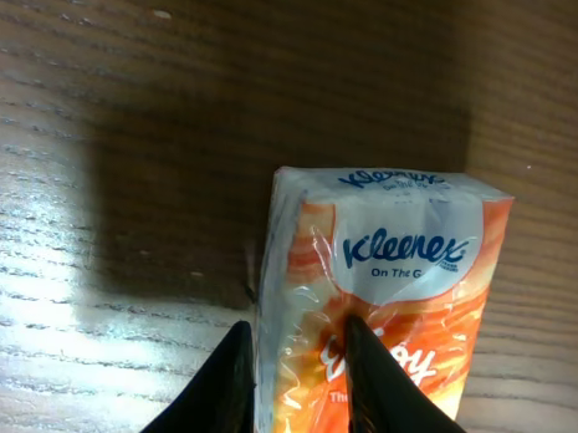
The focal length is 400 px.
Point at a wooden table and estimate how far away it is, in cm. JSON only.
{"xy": [44, 122], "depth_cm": 8.0}
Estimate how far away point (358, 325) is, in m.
0.087
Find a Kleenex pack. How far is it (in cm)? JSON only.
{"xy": [394, 265], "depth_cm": 8.7}
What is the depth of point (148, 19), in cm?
8.0
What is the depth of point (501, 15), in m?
0.101
